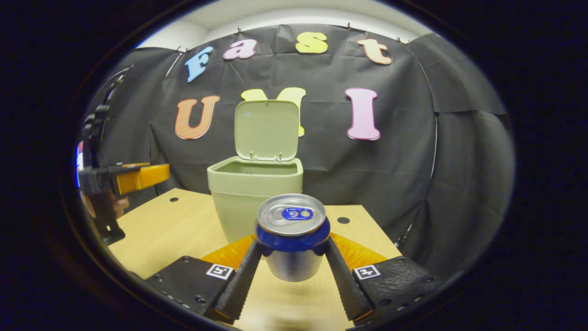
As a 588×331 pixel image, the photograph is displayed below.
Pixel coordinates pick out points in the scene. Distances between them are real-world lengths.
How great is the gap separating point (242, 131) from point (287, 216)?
375 mm

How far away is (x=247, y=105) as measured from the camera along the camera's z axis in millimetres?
376

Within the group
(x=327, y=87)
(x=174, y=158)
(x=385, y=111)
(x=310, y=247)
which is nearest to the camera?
(x=310, y=247)

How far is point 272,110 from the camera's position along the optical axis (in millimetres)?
386

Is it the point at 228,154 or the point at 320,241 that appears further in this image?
the point at 228,154

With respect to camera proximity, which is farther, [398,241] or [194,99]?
[398,241]

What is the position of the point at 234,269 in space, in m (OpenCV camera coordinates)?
(-0.039, 0.071, 0.066)

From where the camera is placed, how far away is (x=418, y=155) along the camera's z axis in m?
0.57

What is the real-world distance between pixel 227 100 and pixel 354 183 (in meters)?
0.85

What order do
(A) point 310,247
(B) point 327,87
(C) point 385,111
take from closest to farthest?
(A) point 310,247 → (C) point 385,111 → (B) point 327,87

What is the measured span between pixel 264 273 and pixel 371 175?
660 mm

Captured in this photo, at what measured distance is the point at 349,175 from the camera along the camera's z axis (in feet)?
2.26

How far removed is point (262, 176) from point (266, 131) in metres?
0.21

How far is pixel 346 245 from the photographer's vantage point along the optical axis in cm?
10.3

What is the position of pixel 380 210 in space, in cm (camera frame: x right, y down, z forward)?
(46.7, 25.0, 69.1)

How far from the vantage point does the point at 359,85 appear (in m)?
0.57

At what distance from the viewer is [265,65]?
61.8 centimetres

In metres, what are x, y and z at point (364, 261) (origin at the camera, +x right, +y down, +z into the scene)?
(0.047, 0.070, 0.074)

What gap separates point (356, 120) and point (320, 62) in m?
0.44

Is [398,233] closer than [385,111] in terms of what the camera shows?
No

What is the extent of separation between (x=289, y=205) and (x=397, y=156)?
28.36 inches

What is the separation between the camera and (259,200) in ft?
0.87

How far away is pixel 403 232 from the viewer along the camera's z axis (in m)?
0.70
